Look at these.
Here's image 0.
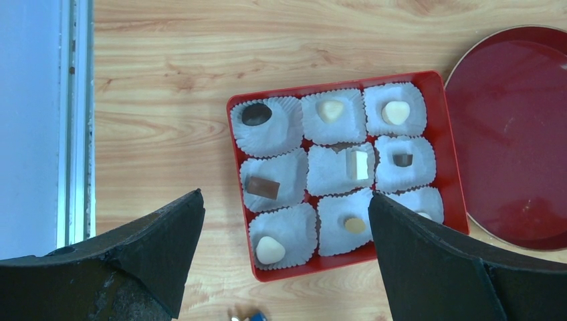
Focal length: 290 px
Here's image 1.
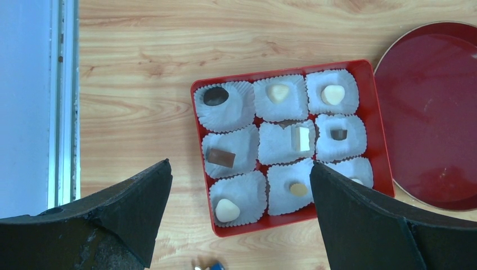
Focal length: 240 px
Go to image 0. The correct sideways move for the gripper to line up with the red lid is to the right.
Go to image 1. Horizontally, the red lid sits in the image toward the right.
